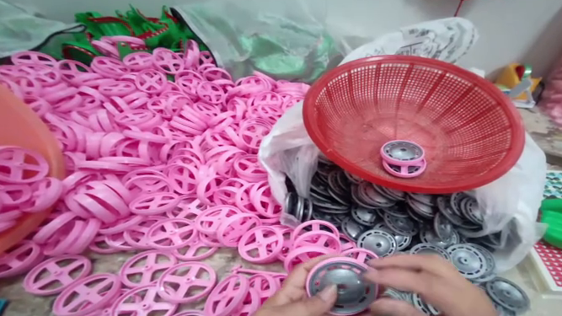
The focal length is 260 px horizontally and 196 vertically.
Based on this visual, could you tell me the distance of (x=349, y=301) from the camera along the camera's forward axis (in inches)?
7.99

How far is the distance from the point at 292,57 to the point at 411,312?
0.79 meters

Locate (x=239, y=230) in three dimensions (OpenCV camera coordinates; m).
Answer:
(-0.056, 0.137, 0.373)

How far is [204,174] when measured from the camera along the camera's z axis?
44.8 cm

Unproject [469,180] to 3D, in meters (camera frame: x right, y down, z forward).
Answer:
(0.219, 0.033, 0.269)

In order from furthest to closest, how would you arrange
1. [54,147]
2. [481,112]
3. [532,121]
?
[532,121] → [54,147] → [481,112]

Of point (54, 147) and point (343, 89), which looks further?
point (54, 147)

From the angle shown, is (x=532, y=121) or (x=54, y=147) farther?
(x=532, y=121)

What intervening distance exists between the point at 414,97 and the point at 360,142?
5.67 inches

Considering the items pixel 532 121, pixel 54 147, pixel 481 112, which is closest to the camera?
pixel 481 112

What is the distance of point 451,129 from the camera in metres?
0.41

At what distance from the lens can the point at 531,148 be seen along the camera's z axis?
0.38m

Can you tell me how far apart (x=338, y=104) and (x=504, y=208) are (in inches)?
12.26

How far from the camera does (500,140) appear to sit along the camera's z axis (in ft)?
1.05

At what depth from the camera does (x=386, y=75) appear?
42.6cm

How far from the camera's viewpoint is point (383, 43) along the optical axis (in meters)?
0.61

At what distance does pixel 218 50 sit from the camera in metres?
0.75

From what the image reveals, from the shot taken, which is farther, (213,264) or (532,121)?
(532,121)

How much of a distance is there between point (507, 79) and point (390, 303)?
44.96 inches

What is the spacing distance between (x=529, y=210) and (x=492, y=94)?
22.6 cm

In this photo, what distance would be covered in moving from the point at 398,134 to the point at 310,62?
1.555ft

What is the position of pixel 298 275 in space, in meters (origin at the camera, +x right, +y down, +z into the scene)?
(0.016, 0.145, 0.227)

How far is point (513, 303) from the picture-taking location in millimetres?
256
